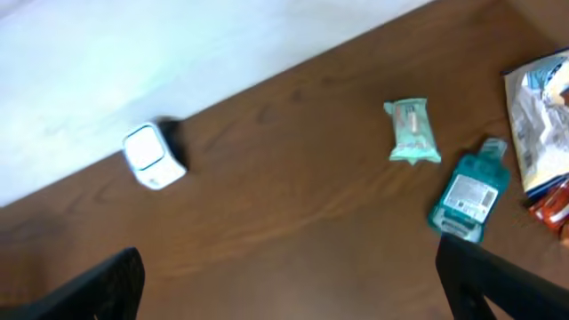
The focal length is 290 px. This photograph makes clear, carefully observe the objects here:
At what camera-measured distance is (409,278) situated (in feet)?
1.49

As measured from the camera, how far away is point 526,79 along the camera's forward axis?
1.401 feet

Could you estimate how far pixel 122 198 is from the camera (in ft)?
2.23

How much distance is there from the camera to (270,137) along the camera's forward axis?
0.62m

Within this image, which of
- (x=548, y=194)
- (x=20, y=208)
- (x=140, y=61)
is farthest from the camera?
(x=20, y=208)

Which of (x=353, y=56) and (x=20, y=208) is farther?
(x=20, y=208)

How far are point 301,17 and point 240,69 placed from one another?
0.536 feet

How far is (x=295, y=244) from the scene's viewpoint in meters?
0.52

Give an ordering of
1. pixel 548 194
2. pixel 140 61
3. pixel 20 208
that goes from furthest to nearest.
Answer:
pixel 20 208, pixel 140 61, pixel 548 194

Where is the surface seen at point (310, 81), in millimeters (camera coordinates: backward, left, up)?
(-638, -64, 171)

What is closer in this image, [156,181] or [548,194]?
[548,194]

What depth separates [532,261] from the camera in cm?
41.4

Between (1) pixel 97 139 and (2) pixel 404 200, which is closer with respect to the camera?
(2) pixel 404 200

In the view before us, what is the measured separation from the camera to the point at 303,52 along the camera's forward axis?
2.066 ft

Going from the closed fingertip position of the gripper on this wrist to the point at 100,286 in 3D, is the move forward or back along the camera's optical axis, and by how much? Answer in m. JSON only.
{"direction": "back", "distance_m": 0.022}

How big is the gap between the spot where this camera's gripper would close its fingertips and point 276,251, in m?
0.46

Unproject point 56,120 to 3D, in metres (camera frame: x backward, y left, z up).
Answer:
(-0.566, 0.447, 0.076)

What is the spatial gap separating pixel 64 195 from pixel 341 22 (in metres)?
0.79

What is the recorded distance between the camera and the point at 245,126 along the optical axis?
0.65 m

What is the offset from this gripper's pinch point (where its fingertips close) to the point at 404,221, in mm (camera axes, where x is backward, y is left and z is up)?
(-389, -207, -71)

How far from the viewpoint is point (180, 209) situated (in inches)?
24.46

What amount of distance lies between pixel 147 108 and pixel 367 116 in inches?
18.32

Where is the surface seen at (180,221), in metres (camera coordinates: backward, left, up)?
(-0.611, 0.216, -0.134)

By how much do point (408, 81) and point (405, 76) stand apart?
0.01 m

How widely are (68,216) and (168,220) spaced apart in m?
0.30

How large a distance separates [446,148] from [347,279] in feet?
0.94

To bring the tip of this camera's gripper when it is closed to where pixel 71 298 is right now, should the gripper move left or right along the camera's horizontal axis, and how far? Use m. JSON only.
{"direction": "left", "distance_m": 0.047}
